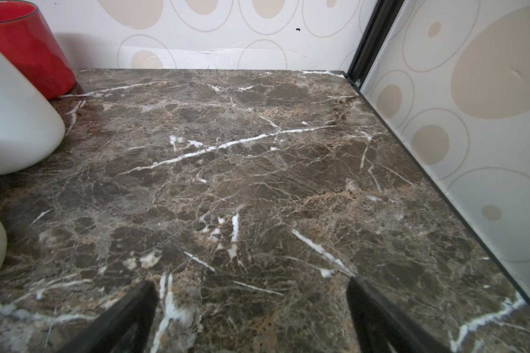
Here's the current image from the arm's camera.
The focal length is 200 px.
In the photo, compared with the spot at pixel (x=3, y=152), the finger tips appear lower.
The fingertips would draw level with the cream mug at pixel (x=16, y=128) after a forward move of 0.118 m.
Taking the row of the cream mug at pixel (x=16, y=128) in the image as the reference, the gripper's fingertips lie below it.
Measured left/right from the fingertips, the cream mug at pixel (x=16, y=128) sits 0.210 m left.
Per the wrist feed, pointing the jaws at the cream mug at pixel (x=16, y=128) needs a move up.
